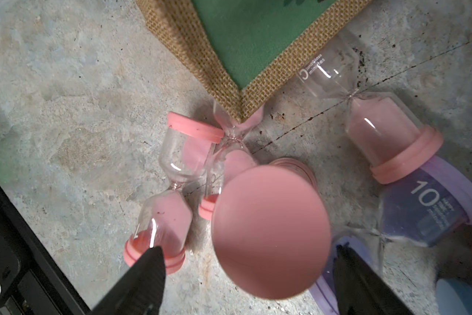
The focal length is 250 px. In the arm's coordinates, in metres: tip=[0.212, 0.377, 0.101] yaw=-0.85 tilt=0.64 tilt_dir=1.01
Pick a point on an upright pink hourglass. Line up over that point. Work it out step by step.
Upright pink hourglass: at (270, 231)
Going straight down, the gripper lands at: (246, 262)
Gap right in the picture ≈ 0.010 m
Gap up in the picture ≈ 0.013 m
Picture right, in the arm's axes = (cos(yaw), sin(yaw)) = (cos(-0.85), sin(-0.85)) = (0.660, -0.751)
Picture up, in the arm's axes = (-sin(yaw), cos(yaw)) = (0.751, 0.660)
Move = gap right × picture right + gap up × picture up = 0.010 × (0.660, -0.751) + 0.013 × (0.751, 0.660) = (0.016, 0.001) m
New position = tip + move = (0.212, 0.377) + (0.016, 0.001) = (0.228, 0.378) m
Length of the move = √(0.016² + 0.001²) = 0.016 m
Lined up before moving (within 0.02 m)? 0.016 < 0.02, so yes
